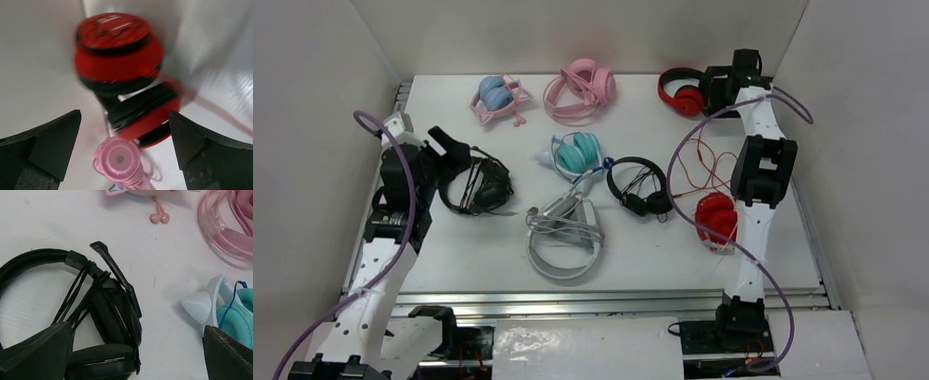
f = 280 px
The forward distance from the fingertips along the approach axis to the black headset located at column 100, row 321 is 110 millimetres.
